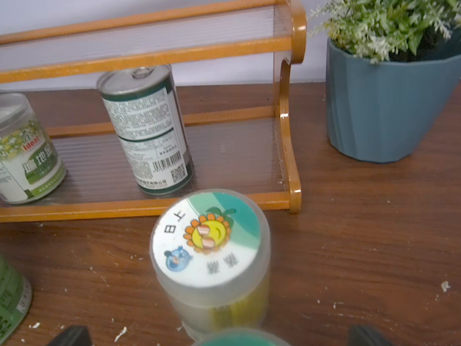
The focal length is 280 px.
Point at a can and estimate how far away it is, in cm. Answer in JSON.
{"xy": [140, 94], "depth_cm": 25.6}
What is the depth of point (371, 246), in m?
0.271
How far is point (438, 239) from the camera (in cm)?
26.6
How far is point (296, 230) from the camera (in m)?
0.296
